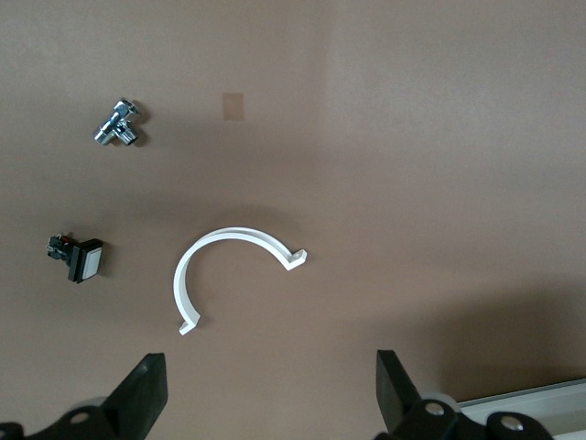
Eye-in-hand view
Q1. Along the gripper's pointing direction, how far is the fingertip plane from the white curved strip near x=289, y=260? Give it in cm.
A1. 26.9

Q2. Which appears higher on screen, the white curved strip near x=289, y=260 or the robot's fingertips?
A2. the white curved strip near x=289, y=260

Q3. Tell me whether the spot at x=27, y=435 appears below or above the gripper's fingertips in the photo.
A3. below

